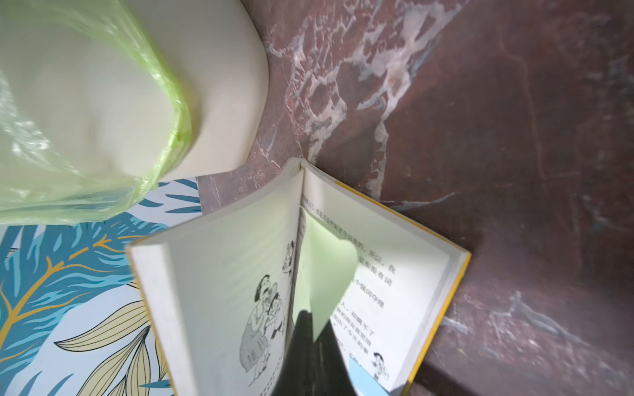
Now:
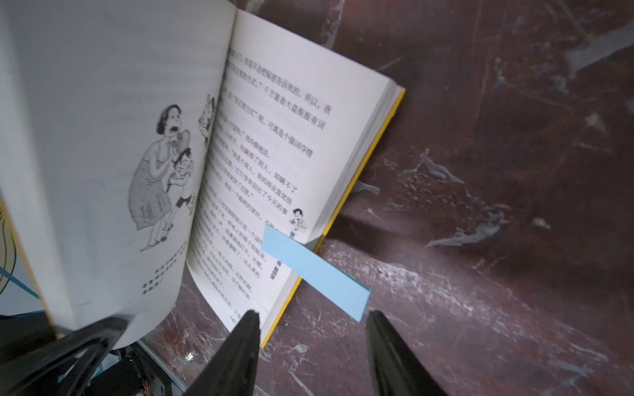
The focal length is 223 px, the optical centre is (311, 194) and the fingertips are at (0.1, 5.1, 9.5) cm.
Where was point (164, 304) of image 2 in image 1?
out of view
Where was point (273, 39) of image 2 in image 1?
[336, 199]
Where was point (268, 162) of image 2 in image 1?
[344, 300]
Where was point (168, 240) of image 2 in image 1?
[267, 367]
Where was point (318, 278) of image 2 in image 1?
out of view
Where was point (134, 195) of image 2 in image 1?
[243, 351]
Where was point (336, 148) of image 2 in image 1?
[407, 309]
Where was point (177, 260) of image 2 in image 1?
[275, 376]
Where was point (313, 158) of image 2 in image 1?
[385, 309]
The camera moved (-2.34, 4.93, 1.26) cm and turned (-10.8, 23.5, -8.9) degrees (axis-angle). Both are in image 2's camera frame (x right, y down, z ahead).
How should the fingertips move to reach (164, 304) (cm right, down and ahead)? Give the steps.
Same point in image 1: out of view, so can't triangulate
Estimated depth ≈ 17.4 cm
Right of the camera ≈ -11.5 cm
Down from the camera ≈ 8.0 cm
Offset = (right, down, depth) - fingertips = (-11.5, 8.0, 17.4) - (0.1, 5.1, 9.5) = (-11.6, 2.9, 7.9) cm
Between the fingers? no
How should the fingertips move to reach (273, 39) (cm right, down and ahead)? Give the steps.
Same point in image 1: (336, 199)
Lens distortion: small, but non-square pixels can throw off triangulation
Estimated depth ≈ 12.1 cm
Right of the camera ≈ -2.1 cm
Down from the camera ≈ -7.9 cm
Offset = (right, down, depth) - fingertips = (-2.1, -7.9, 12.1) - (0.1, 5.1, 9.5) = (-2.2, -13.0, 2.6) cm
Between the fingers? no
